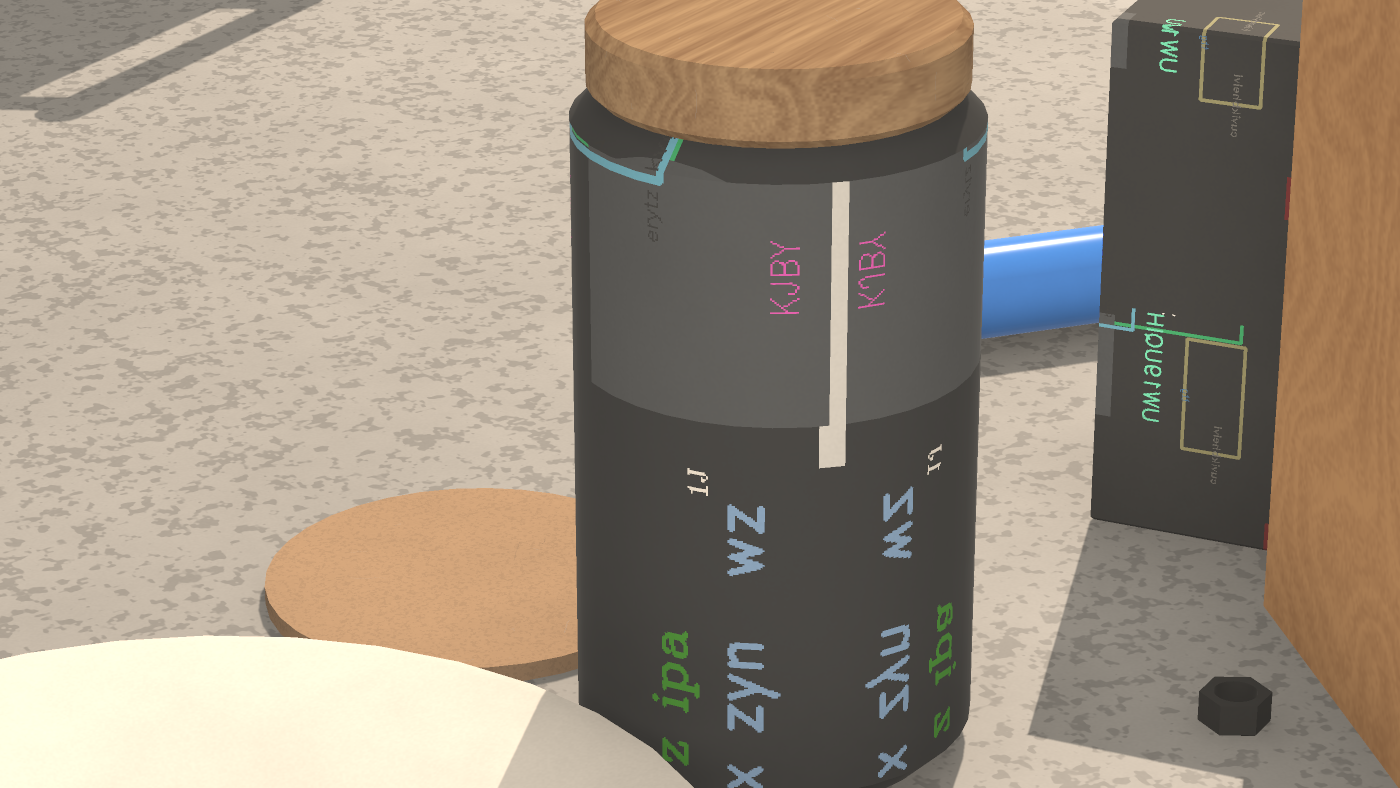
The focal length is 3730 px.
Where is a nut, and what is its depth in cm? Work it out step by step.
Pixel: (1235, 706)
Endpoints: (1198, 706), (1271, 706)
Span in the image = 1271 - 1198 = 73 px
True span ≈ 1.5 cm
Distance = focal length × true span / span in the image = 3730 × 1.5 / 73 = 76.6 cm
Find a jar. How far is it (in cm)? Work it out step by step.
Pixel: (778, 382)
Endpoints: (574, 394), (979, 394)
Span in the image = 979 - 574 = 405 px
True span ≈ 7.7 cm
Distance = focal length × true span / span in the image = 3730 × 7.7 / 405 = 70.9 cm
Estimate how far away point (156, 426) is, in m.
0.894
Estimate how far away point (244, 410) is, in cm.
90.3
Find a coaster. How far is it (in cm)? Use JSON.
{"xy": [439, 579], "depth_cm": 80.8}
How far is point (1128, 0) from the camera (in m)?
1.208
